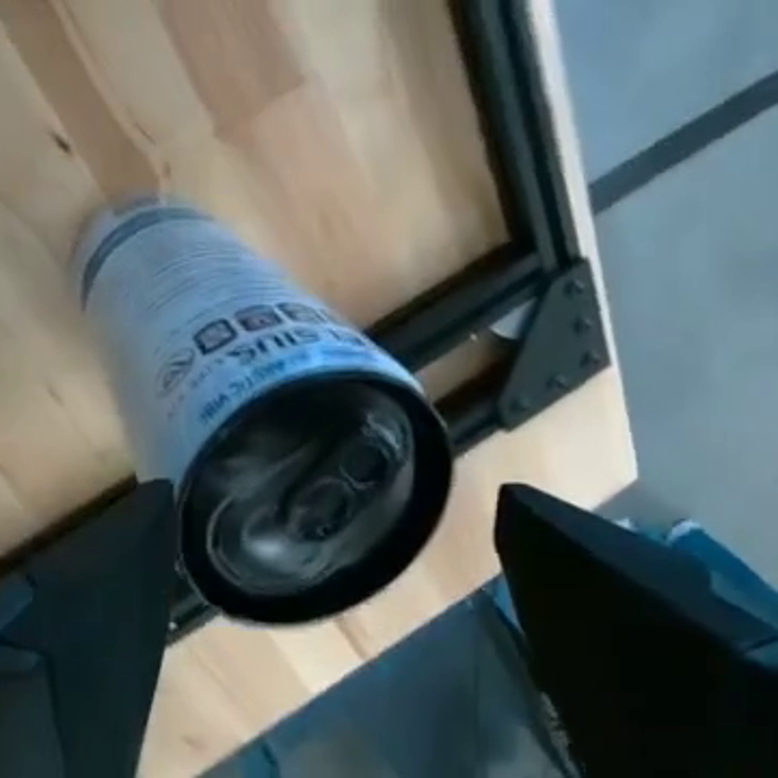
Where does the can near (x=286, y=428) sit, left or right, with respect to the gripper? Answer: left
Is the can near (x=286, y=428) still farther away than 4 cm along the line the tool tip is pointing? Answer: no
